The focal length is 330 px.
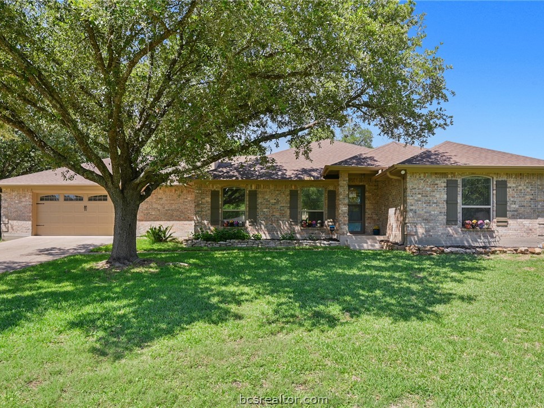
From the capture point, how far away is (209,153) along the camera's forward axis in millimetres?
9404

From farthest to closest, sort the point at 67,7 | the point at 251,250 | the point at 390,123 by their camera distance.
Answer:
1. the point at 251,250
2. the point at 390,123
3. the point at 67,7

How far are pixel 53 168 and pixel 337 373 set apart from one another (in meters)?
9.73

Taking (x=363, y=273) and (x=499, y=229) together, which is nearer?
(x=363, y=273)

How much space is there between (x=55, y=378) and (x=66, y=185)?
47.8 ft

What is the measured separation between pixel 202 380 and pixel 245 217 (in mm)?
11401

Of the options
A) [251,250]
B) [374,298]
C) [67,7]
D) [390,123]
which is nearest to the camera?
[374,298]

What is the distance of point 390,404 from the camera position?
2.69 m

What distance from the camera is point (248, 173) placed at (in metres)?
14.3

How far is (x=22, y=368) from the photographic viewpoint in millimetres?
3354

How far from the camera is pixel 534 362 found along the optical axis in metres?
3.28

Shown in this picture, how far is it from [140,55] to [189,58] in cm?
123

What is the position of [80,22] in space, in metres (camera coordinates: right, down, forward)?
(-3.76, -3.59, 6.73)

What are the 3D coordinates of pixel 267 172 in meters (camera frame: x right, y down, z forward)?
(-0.19, -1.35, 14.27)

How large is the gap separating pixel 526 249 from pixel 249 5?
10381mm

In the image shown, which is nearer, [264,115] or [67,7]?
[67,7]

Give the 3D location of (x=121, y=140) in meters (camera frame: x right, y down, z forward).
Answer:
(-3.79, -1.60, 8.55)

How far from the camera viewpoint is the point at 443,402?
270 centimetres

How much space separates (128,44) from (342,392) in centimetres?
730

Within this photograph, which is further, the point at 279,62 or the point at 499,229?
the point at 499,229

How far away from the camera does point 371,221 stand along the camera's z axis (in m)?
14.3

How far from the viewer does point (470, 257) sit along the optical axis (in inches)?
372

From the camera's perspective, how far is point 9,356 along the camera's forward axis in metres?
3.63
